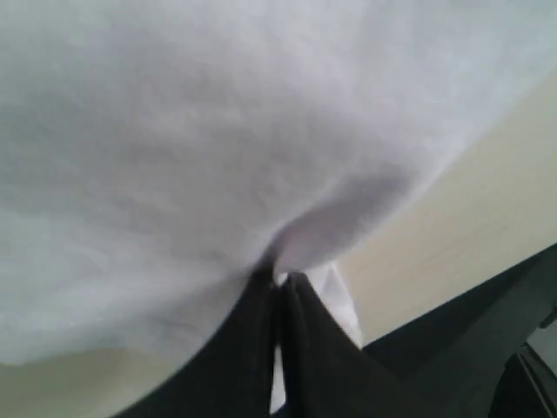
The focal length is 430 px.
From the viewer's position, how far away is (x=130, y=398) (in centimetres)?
16.3

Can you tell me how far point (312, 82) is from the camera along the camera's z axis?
9.5cm

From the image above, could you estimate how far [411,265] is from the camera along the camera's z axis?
161 mm

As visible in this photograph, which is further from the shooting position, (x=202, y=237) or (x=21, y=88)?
(x=202, y=237)

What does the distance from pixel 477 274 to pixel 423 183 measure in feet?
0.25

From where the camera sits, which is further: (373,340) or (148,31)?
(373,340)

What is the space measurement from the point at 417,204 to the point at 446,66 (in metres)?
0.05

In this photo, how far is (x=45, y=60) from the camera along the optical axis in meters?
0.08

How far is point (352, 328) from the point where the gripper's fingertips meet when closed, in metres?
0.07

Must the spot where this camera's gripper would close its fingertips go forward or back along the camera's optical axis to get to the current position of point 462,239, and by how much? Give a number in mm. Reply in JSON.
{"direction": "forward", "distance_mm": 36}

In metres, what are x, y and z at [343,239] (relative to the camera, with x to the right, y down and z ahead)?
(0.021, 0.015, 0.132)

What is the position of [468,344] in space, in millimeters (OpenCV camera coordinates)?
(114, 91, 256)

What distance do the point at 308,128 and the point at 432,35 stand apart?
0.03 meters

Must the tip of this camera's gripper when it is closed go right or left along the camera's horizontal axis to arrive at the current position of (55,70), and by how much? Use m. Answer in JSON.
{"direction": "left", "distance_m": 0.043}

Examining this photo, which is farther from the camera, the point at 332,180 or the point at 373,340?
the point at 373,340

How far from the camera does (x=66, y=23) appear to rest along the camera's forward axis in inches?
3.01

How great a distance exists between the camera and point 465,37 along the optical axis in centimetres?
9.5

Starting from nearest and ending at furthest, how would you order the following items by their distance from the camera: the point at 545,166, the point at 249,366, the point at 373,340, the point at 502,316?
the point at 249,366 → the point at 545,166 → the point at 373,340 → the point at 502,316

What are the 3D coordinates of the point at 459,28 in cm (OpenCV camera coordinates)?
(4.0, -3.5, 9.3)

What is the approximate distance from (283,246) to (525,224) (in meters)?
0.09

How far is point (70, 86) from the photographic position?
8.4 cm

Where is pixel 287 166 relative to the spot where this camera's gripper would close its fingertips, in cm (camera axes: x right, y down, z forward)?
(0.1, -3.8, -0.9)

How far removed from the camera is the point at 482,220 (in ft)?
0.49

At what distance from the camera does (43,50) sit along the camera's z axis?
0.08m

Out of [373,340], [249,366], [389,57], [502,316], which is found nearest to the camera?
[249,366]

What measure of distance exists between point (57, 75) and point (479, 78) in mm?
93
